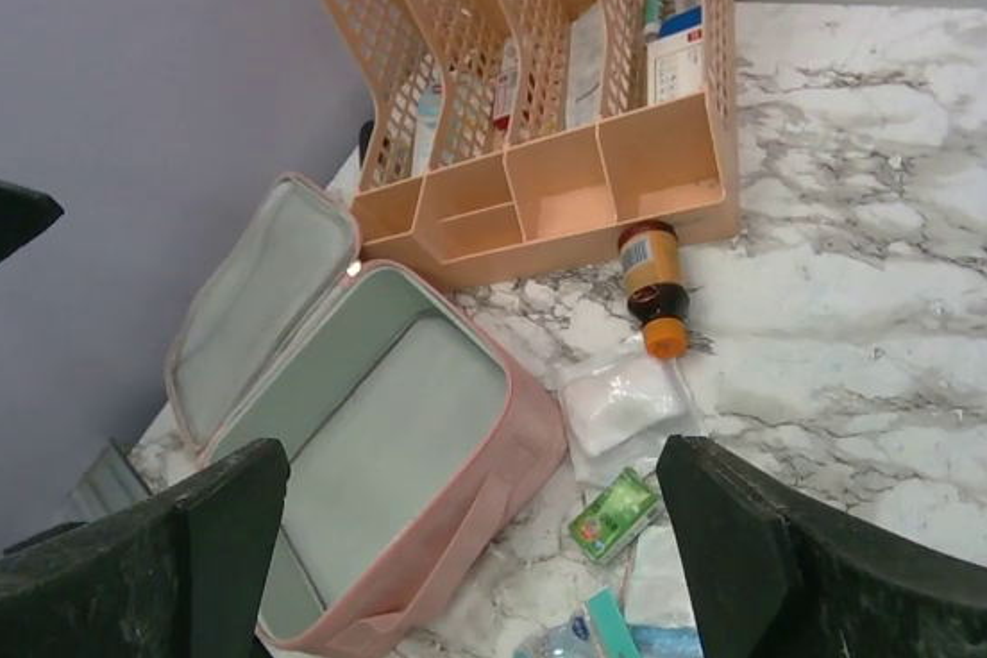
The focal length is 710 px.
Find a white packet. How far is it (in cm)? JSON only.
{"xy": [624, 401], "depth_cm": 47.6}
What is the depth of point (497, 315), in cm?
60.8
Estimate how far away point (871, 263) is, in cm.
46.4
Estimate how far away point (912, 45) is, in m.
0.53
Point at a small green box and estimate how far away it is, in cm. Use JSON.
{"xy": [624, 508], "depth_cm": 44.7}
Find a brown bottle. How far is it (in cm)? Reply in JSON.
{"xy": [649, 245], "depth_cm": 50.6}
